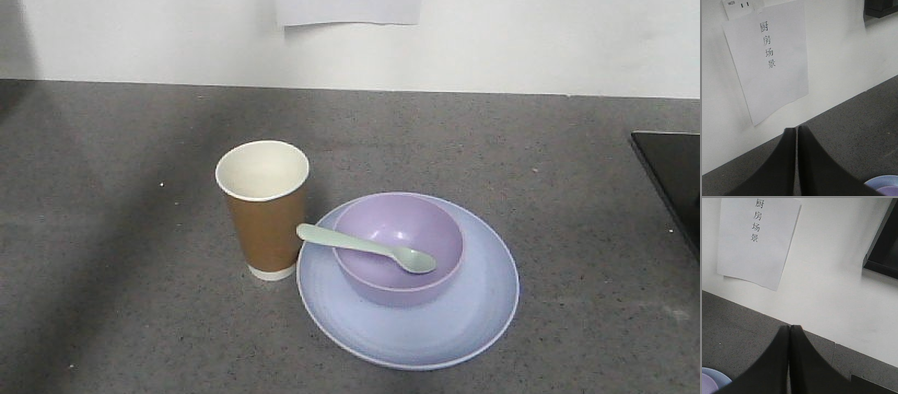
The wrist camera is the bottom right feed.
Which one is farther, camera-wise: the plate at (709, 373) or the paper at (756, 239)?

the paper

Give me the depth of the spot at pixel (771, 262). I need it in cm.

roughly 60.0 centimetres

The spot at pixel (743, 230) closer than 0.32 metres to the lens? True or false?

false

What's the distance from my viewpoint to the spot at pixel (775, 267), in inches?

roughly 24.0 inches

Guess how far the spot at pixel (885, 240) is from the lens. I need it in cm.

roughly 44.4 centimetres

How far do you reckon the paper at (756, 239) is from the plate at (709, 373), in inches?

roughly 14.5 inches

